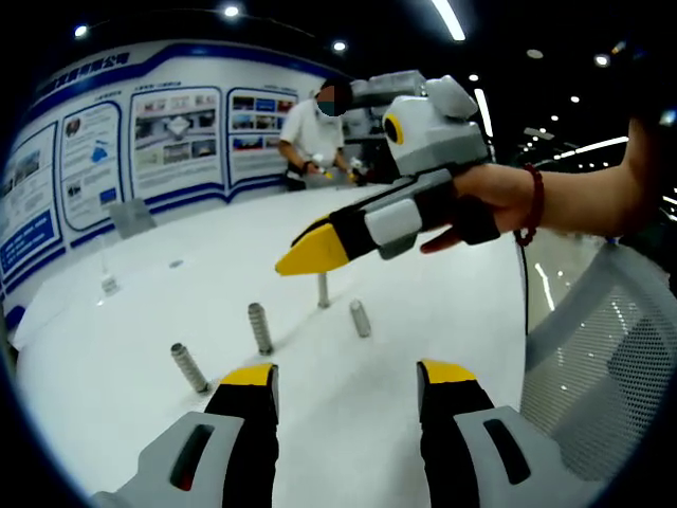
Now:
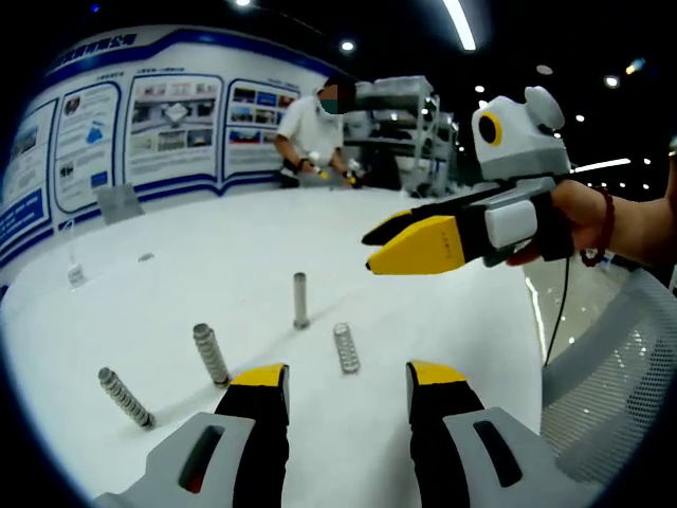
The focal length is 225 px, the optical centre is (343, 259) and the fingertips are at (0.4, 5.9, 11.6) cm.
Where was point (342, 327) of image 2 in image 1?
[356, 304]
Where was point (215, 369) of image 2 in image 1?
[262, 339]
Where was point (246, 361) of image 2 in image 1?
[281, 337]
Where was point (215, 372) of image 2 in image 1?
[262, 341]
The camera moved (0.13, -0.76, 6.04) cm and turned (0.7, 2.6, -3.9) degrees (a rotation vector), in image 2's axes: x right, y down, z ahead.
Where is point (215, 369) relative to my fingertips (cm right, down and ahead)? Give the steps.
Same point in image 1: (262, 339)
Lens distortion: too large to triangulate
Estimated depth ≈ 13.0 cm
Right of the camera ≈ -9.3 cm
Down from the camera ≈ 8.1 cm
From the fingertips = (right, down, depth) - fingertips = (-9.3, 8.1, 13.0) - (0.4, 5.9, 11.6) = (-9.7, 2.2, 1.4) cm
If I closed now, would that point be between the fingertips? no
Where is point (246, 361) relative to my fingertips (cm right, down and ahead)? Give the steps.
Same point in image 1: (281, 337)
Lens distortion: too large to triangulate
Estimated depth ≈ 16.6 cm
Right of the camera ≈ -8.3 cm
Down from the camera ≈ 8.8 cm
From the fingertips = (right, down, depth) - fingertips = (-8.3, 8.8, 16.6) - (0.4, 5.9, 11.6) = (-8.7, 2.9, 5.0) cm
If I closed now, would that point be between the fingertips? no
